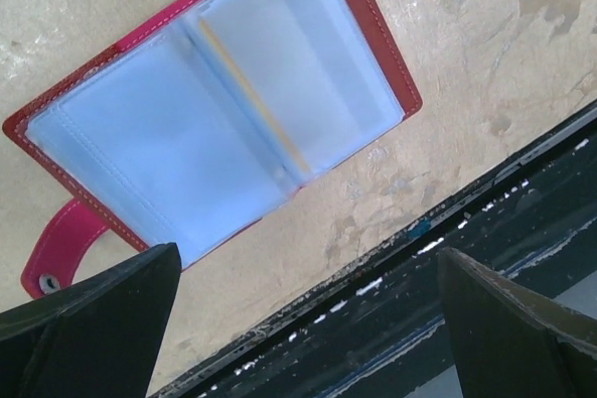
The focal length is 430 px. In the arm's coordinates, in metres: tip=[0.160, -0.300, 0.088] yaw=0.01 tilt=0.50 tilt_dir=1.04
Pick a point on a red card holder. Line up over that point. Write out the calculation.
Red card holder: pixel (188, 1)
Spot straight below the gripper: (272, 177)
Gap right in the image ≈ -0.030 m
Gap up in the image ≈ 0.078 m
Image right, in the arm's axes = (cos(yaw), sin(yaw)) = (cos(0.01), sin(0.01)) = (1.000, 0.010)
Image up, in the arm's axes = (-sin(yaw), cos(yaw)) = (-0.010, 1.000)
Move = gap right × image right + gap up × image up = -0.030 × (1.000, 0.010) + 0.078 × (-0.010, 1.000) = (-0.031, 0.078) m
New position = tip + move = (0.160, -0.300) + (-0.031, 0.078) = (0.129, -0.222) m
Distance to move = √((-0.031)² + 0.078²) = 0.084 m
Lined up already (within 0.02 m)? 0.084 ≥ 0.02, so no
